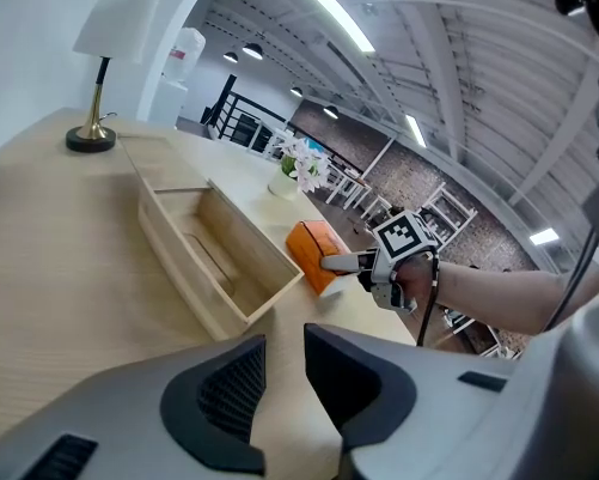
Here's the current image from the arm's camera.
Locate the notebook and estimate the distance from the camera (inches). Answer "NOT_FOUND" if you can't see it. NOT_FOUND
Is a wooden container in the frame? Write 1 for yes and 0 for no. 1
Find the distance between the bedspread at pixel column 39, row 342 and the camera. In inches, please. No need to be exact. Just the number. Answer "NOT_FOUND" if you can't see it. NOT_FOUND
